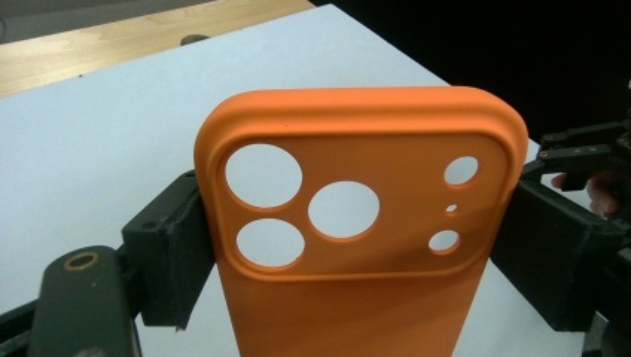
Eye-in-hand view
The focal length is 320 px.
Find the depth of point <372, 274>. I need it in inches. 3.1 in
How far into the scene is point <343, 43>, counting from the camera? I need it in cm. 47.3 cm
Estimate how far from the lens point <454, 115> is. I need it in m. 0.061 m
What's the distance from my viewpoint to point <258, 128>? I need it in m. 0.061 m
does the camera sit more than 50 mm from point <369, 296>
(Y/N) Y
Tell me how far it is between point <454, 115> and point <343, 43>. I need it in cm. 45.3 cm
